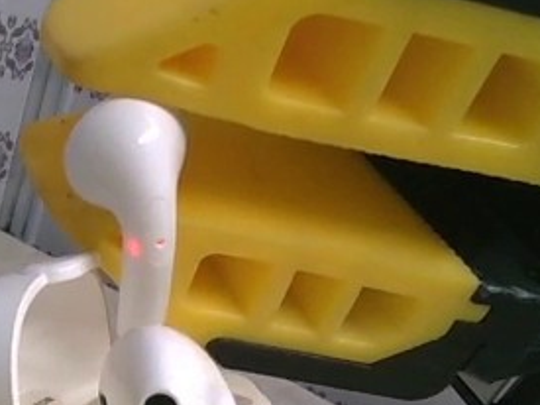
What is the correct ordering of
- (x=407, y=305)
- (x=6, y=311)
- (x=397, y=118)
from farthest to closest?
(x=407, y=305) > (x=397, y=118) > (x=6, y=311)

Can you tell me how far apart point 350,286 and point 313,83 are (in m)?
0.031

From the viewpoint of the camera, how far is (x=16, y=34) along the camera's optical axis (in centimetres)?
83.3

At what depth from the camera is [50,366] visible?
8.7 centimetres

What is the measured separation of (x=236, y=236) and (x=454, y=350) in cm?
4.1

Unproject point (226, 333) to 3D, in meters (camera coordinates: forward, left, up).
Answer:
(0.108, 0.006, -0.018)

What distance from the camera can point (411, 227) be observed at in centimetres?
11.4

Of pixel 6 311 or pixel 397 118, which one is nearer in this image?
pixel 6 311

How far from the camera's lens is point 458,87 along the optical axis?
9.1cm

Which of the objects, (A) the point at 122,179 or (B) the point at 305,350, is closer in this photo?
(A) the point at 122,179

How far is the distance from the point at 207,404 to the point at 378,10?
0.144 feet

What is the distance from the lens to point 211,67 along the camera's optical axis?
85 mm

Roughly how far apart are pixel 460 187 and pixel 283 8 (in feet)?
0.201

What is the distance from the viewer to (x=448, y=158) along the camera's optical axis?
0.097m

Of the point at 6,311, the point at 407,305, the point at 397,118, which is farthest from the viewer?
the point at 407,305

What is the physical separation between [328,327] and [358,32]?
0.145 ft

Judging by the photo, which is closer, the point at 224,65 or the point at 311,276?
the point at 224,65

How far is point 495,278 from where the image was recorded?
0.370ft

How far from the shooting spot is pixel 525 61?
9.4cm

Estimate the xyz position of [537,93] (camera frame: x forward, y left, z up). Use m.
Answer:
(0.095, -0.031, 0.013)

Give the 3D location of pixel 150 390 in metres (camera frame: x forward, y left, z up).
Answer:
(0.069, 0.011, -0.017)

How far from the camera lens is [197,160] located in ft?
0.347
